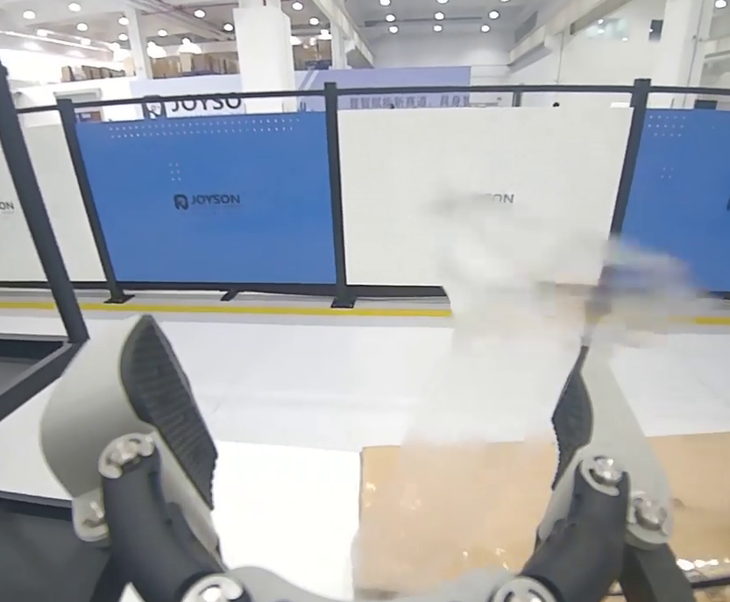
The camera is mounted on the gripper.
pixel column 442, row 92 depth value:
2.11 m
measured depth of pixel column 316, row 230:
2.45 m
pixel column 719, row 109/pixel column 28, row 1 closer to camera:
pixel column 719, row 109
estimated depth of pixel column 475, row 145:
2.17 m
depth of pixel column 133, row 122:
2.29 m
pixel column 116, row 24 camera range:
4.45 m
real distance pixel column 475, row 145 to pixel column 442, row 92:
0.31 m
